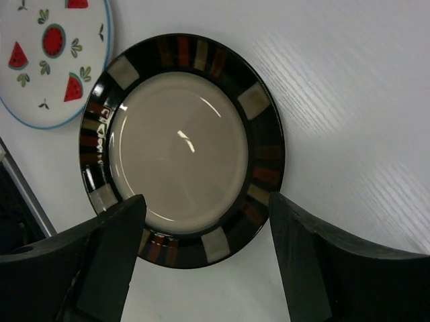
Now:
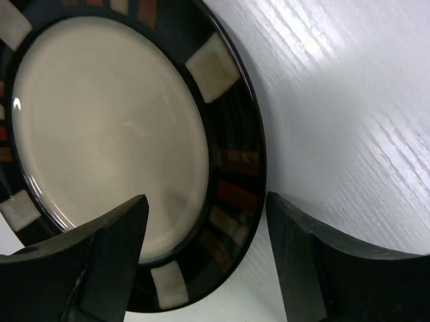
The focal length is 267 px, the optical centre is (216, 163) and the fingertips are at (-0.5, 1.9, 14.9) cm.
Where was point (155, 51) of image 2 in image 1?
[218, 91]
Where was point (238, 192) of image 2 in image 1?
[266, 173]
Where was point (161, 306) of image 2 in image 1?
[208, 261]
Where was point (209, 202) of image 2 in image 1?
[248, 182]
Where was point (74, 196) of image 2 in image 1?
[147, 187]
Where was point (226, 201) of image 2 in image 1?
[259, 178]
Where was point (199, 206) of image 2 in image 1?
[239, 187]
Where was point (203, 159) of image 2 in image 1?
[244, 157]
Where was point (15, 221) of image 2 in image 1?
[99, 205]
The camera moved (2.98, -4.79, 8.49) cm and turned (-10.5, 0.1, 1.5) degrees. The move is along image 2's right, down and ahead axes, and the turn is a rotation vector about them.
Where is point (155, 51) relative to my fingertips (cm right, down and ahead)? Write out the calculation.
Same point in image 1: (218, 91)
Lens distortion: small
Corrected for the turn = (218, 91) rotated by (10.5, -0.1, -1.5) degrees = (215, 35)
Parallax in x = 215 - 155 = 60 px
Pixels from centre = 215 - 216 = -1 px
Depth = (focal length * move right - pixels from centre * move ahead) / parallax = (267 * 2.98 - (-1) * 8.49) / 60 = (795.66 - (-8.49)) / 60 = 804.15 / 60 = 13.4 cm
Right of the camera = (x - centre x) * depth / focal length = (155 - 216) * 13.4 / 267 = -3.1 cm
Down from the camera = (y - centre y) * depth / focal length = (51 - 163) * 13.4 / 267 = -5.6 cm
Offset = (right, down, depth) - fingertips = (-3.1, -5.6, 13.4) - (-0.5, 1.9, 14.9) = (-2.6, -7.5, -1.5) cm
Between the fingers? no
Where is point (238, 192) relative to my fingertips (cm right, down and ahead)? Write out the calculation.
Same point in image 1: (266, 173)
Lens distortion: small
Corrected for the turn = (266, 173) rotated by (10.5, -0.1, -1.5) degrees = (266, 122)
Parallax in y = 122 - 192 = -70 px
Pixels from centre = 122 - 163 = -41 px
Depth = (focal length * move down - pixels from centre * move ahead) / parallax = (267 * (-4.79) - (-41) * 8.49) / (-70) = (-1278.93 - (-348.09)) / (-70) = -930.84 / (-70) = 13.3 cm
Right of the camera = (x - centre x) * depth / focal length = (238 - 216) * 13.3 / 267 = 1.1 cm
Down from the camera = (y - centre y) * depth / focal length = (192 - 163) * 13.3 / 267 = 1.4 cm
Offset = (right, down, depth) - fingertips = (1.1, 1.4, 13.3) - (-0.5, 1.9, 14.9) = (1.6, -0.5, -1.6) cm
Between the fingers? maybe
